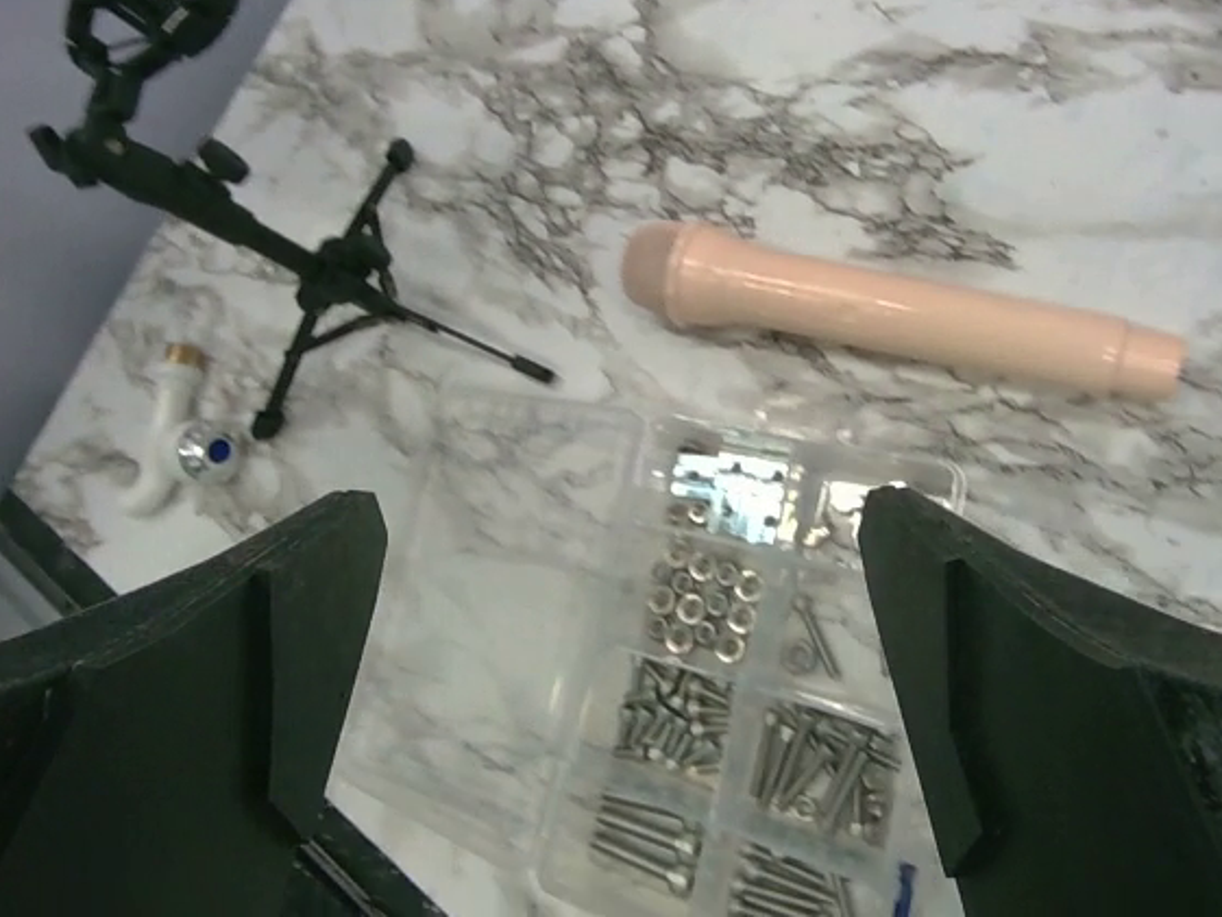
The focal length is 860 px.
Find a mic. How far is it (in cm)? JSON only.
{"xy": [685, 273], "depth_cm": 37.8}
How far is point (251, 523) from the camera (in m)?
0.50
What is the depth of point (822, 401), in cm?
38.5
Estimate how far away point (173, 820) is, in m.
0.08
